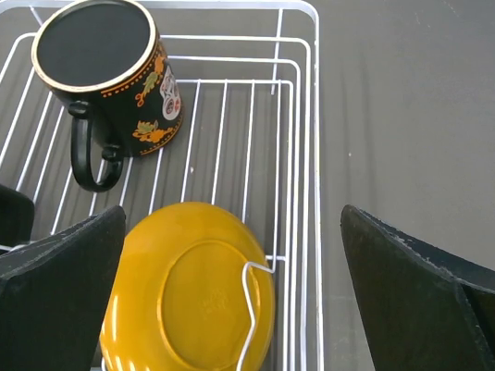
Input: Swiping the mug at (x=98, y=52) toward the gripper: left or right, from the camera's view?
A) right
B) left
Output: A
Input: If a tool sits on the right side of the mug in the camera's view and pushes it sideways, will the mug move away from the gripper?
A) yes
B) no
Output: A
